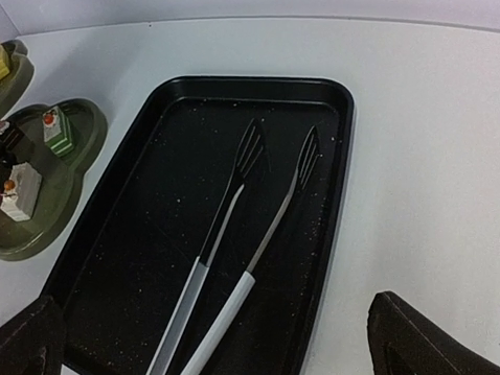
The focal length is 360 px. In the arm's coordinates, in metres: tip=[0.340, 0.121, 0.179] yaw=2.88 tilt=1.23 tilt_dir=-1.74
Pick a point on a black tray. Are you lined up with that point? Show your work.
Black tray: pixel (119, 273)
Going straight down, the gripper lands at: (283, 373)
Offset right in the picture ≈ -0.145 m
Offset up in the picture ≈ 0.099 m
Picture right, in the arm's axes = (cos(yaw), sin(yaw)) = (cos(2.88), sin(2.88)) = (-0.966, 0.259)
Picture up, in the arm's axes = (-sin(yaw), cos(yaw)) = (-0.259, -0.966)
Move = offset right * picture right + offset up * picture up = -0.145 * (-0.966, 0.259) + 0.099 * (-0.259, -0.966) = (0.114, -0.133) m
Target = tip + move = (0.340, 0.121) + (0.114, -0.133) = (0.454, -0.012) m
Length of the move = sqrt(0.114^2 + (-0.133)^2) = 0.175 m
Lined up (within 0.02 m)? 0.175 >= 0.02, so no
